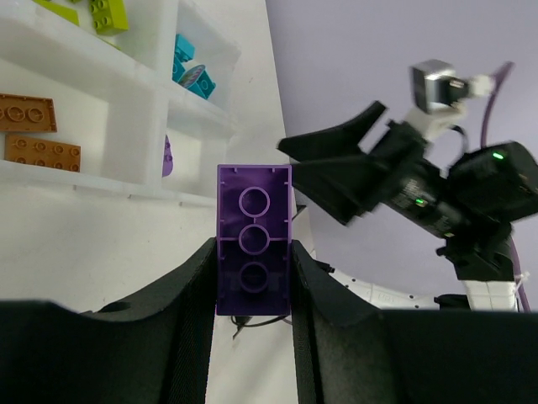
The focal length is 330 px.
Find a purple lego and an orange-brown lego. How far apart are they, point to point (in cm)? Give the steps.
Purple lego: pixel (255, 193), depth ≈ 13.8 cm
Orange-brown lego: pixel (23, 114), depth ≈ 29.1 cm
Difference in the image plane ≈ 22.7 cm
Depth difference = 29.1 - 13.8 = 15.3 cm
Straight-line distance = √(difference in the image plane² + depth difference²) = √(22.7² + 15.3²) = 27.4 cm
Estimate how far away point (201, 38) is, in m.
0.446
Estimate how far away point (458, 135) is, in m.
0.659
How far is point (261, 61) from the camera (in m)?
0.689
